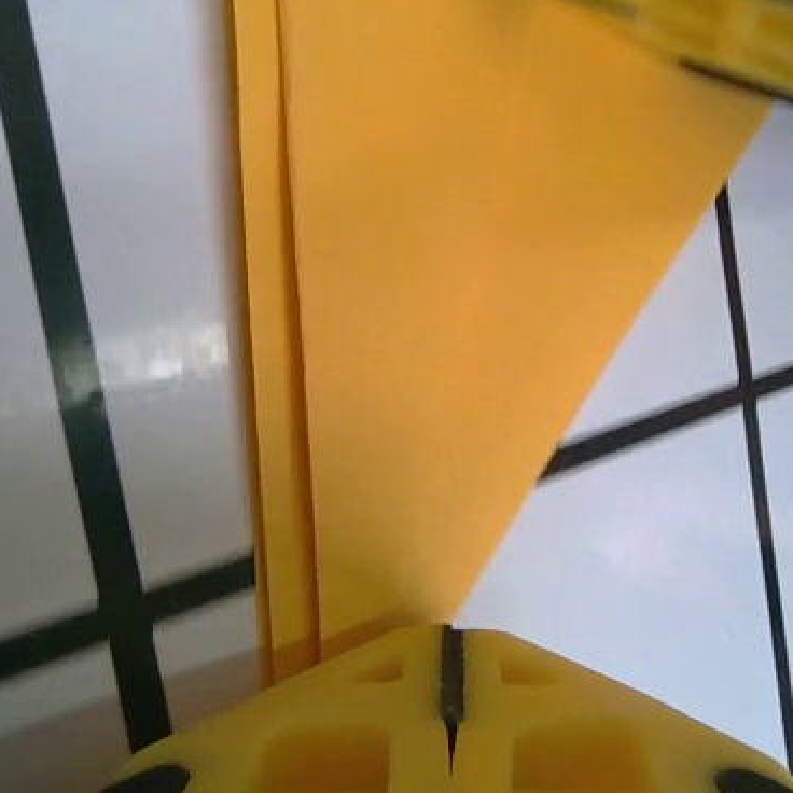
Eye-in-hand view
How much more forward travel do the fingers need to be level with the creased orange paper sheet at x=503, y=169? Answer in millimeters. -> 36 millimeters
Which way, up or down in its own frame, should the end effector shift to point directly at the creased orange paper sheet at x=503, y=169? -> up
